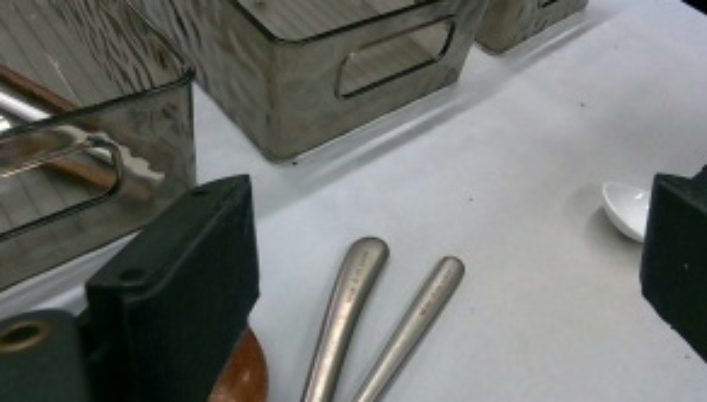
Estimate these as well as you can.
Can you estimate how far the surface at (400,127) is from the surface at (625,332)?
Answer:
0.163 m
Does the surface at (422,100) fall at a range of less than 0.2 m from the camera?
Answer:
no
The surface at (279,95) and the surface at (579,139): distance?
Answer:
0.203 m
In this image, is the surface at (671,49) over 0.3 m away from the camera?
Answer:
yes
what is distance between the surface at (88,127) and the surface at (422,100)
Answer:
0.201 m
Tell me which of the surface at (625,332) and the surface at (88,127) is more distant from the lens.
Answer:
the surface at (625,332)
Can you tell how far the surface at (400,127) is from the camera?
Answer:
0.311 m
